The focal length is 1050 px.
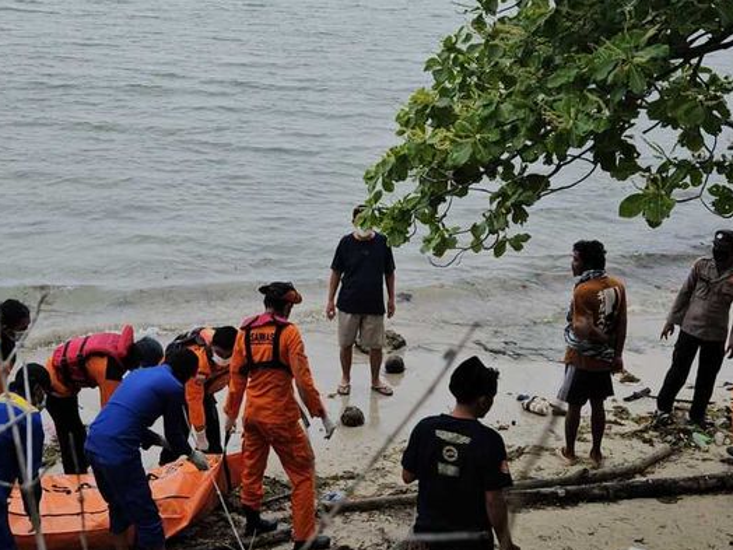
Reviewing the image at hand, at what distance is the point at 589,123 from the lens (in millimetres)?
4944

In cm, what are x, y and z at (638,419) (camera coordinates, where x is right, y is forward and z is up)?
(247, 972, -131)

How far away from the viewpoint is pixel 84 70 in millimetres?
32939

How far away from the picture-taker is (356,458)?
899 cm

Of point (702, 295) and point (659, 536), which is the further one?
point (702, 295)

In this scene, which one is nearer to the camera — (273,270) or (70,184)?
(273,270)

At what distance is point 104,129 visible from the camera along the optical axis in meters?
25.2

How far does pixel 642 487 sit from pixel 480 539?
306 cm

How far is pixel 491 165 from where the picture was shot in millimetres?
5704

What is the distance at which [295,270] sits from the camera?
1654cm

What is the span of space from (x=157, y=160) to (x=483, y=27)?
17511 millimetres

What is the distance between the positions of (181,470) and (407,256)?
1006cm

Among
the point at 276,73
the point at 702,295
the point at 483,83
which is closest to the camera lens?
the point at 483,83

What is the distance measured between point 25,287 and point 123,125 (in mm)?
11836

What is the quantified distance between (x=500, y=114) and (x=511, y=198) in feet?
1.81

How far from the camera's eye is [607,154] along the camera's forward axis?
17.4 feet

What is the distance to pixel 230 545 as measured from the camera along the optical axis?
22.6ft

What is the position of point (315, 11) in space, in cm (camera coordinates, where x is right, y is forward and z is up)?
(-277, 5656, 1429)

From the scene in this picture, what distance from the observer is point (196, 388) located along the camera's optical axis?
762 centimetres

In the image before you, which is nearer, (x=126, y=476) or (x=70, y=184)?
(x=126, y=476)

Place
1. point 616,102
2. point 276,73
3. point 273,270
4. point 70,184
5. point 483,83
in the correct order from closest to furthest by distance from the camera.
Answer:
point 616,102, point 483,83, point 273,270, point 70,184, point 276,73

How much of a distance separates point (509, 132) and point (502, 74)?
22.9 inches

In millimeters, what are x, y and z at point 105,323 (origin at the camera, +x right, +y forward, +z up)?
(-3491, 13849, -657)
